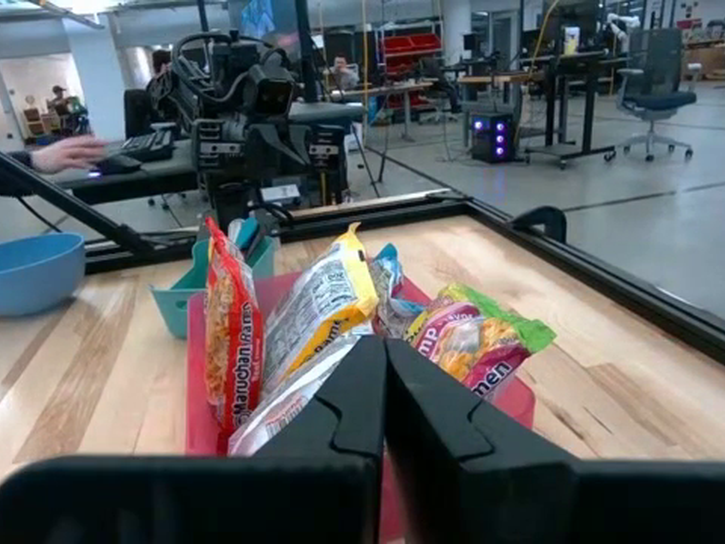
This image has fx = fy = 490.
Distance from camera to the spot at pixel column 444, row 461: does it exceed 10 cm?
no
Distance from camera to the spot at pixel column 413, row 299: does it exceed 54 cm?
no
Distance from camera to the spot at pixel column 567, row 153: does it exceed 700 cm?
no
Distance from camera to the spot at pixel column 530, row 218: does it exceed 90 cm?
no
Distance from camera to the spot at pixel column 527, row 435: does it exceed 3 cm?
yes
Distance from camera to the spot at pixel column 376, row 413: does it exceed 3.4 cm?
yes
